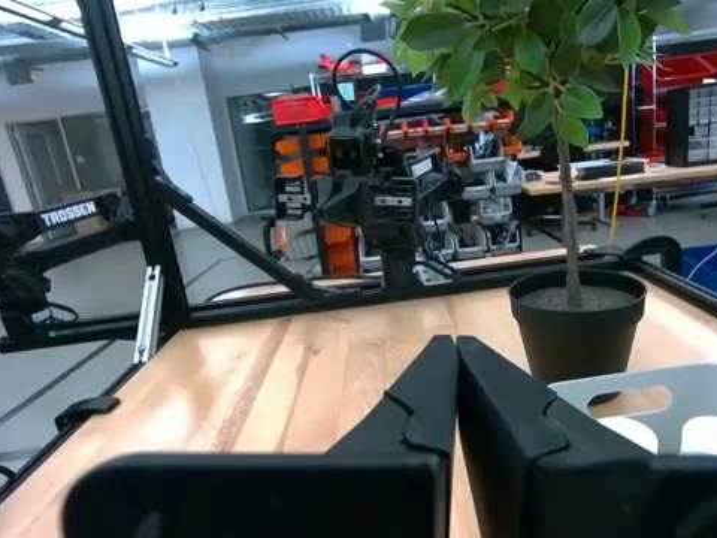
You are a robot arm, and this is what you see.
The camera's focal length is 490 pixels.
Ranking the point at 42,120 and the point at 326,356 by distance from the camera, which comes out farther?
a: the point at 42,120 b: the point at 326,356
a
Can you tell if the point at 221,156 is more than 10 feet away from the camera?
a: No b: Yes
b
Estimate depth: the point at 44,123.
a: 30.6 feet b: 14.8 feet
b
How far off is the point at 326,356 from the point at 511,165?
a: 5.8 feet b: 2.7 feet
a
Is it the case that the point at 511,165 is closer to the camera than the point at 51,75?
a: Yes b: No
a
Estimate how far from the lens the point at 162,94 is.
a: 15.8 feet b: 7.8 feet
a
If you measured straight from the point at 221,156 to the point at 44,123 with a ruler, what would you get?
a: 2.8 feet b: 4.9 feet c: 8.5 feet
b
